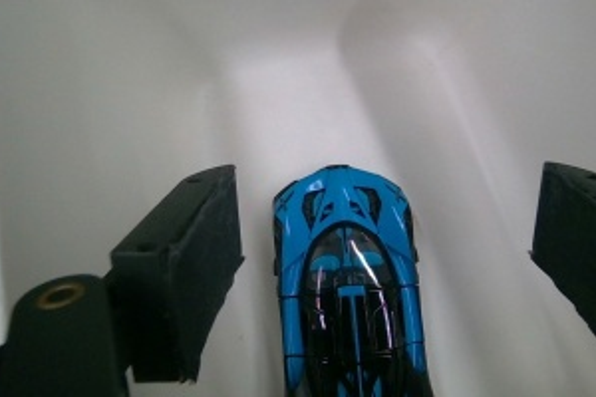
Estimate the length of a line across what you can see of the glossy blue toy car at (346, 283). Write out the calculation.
True size ≈ 6.2 cm
Edges: (278, 290), (415, 277)
Size in the image = sqrt((415 - 278)^2 + (290 - 277)^2) = 138 px
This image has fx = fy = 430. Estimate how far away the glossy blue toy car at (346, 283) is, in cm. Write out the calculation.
Depth = focal length * true size / size in the image = 430 * 6.2 / 138 = 19.3 cm
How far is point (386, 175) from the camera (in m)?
0.244
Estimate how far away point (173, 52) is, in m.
0.226
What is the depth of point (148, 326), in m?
0.067
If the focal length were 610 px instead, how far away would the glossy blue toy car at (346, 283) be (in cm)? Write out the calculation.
Depth = focal length * true size / size in the image = 610 * 6.2 / 138 = 27.4 cm
